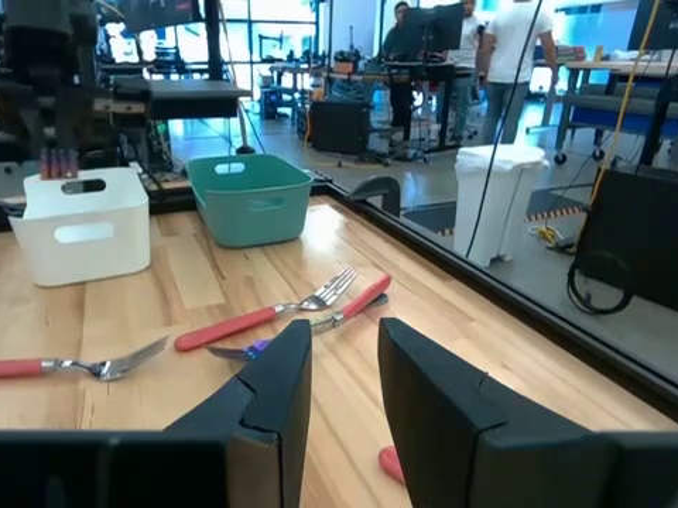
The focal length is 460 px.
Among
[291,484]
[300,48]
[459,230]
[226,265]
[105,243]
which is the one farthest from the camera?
[300,48]

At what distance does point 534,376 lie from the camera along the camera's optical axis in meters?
0.376

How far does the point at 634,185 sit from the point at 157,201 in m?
2.172

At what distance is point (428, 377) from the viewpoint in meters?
0.074

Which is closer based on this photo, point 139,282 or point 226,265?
point 139,282

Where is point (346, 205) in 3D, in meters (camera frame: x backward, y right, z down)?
(-0.756, 0.011, -0.080)

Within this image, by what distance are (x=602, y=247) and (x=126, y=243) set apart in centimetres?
235.0

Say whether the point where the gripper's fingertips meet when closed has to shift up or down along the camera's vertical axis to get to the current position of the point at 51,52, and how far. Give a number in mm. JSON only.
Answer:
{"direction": "up", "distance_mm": 190}

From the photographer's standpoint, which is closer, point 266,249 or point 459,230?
point 266,249

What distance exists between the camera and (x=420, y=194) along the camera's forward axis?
12.371 feet

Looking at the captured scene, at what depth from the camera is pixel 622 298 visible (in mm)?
2231

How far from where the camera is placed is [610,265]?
2.273 metres

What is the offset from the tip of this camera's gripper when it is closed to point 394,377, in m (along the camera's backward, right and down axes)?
(0.019, 0.008, 0.005)

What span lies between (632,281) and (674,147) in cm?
162.6

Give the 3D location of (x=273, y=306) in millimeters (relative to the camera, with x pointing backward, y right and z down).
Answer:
(-436, -64, 51)

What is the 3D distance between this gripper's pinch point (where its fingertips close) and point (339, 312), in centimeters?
32.6

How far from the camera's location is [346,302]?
469 mm

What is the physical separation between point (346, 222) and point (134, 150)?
1.169 feet

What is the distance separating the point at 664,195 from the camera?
81.60 inches

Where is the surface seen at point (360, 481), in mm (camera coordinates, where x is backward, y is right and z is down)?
(-273, 13, 136)

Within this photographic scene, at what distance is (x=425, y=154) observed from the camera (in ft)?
16.415

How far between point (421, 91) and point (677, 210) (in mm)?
3215

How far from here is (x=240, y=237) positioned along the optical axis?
0.573 metres

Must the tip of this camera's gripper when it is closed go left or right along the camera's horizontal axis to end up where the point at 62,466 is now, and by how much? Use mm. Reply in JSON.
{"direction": "left", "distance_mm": 23}

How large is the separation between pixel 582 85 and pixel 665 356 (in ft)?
12.196

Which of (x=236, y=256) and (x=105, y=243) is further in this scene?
(x=236, y=256)

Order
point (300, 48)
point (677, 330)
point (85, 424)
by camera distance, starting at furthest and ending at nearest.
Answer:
point (300, 48) → point (677, 330) → point (85, 424)
